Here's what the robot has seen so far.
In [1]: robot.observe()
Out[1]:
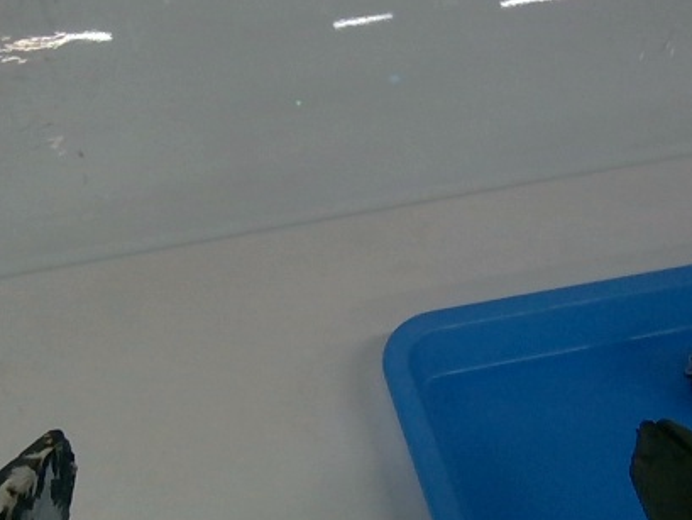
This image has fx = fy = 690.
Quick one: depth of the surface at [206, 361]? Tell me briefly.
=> Roughly 40.5 cm from the viewpoint.
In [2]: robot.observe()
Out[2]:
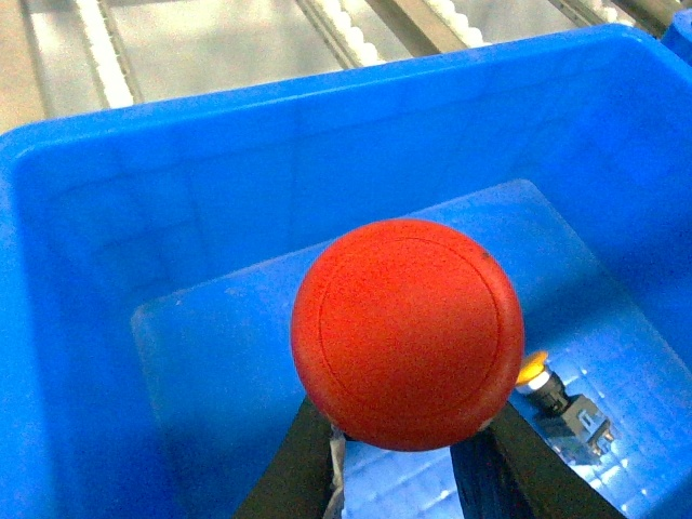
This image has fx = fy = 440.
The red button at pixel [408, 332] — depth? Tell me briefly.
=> Around 6.6 cm.
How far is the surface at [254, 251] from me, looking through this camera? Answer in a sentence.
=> It's 33.4 cm away.
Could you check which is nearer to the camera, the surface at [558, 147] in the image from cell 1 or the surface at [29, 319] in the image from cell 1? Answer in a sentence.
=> I'd say the surface at [29, 319] in the image from cell 1.
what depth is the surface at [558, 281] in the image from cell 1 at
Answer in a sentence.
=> The surface at [558, 281] in the image from cell 1 sits about 44.8 cm away.
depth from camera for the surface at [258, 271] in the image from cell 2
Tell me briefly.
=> 34.7 cm.
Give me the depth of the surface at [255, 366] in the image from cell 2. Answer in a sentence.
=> I'd estimate 31.5 cm.
